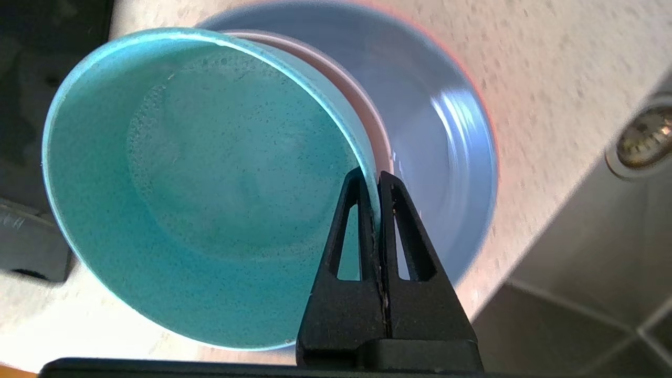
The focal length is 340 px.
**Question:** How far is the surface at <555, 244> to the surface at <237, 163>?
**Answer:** 20.6 in

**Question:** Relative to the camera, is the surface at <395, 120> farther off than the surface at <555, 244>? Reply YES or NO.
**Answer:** NO

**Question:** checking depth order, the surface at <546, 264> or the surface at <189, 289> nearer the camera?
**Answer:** the surface at <189, 289>

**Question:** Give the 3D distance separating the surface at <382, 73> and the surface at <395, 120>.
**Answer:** 1.1 in

